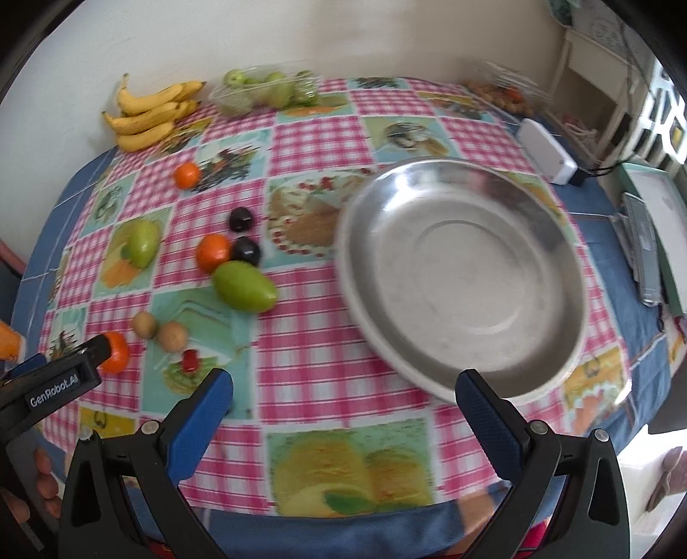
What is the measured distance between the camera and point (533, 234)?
0.215 metres

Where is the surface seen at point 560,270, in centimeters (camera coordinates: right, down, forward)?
(21.2, -2.4, 19.1)

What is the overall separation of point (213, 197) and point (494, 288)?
307mm

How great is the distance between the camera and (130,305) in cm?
21.1

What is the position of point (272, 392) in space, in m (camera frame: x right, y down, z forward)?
(-0.050, 0.070, 0.176)

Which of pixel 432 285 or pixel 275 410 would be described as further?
pixel 432 285

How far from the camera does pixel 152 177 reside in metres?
0.298

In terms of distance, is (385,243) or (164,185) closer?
(385,243)

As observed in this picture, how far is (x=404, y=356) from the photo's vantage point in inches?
6.36

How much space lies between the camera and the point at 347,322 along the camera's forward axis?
0.645 ft

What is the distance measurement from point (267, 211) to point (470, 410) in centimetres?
24.1

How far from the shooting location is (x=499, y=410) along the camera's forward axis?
7.1 cm

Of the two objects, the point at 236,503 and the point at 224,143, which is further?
the point at 224,143

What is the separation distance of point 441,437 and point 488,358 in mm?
71

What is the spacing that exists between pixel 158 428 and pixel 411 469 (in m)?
0.157

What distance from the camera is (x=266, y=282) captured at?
7.29 inches

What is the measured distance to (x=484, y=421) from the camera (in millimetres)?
76
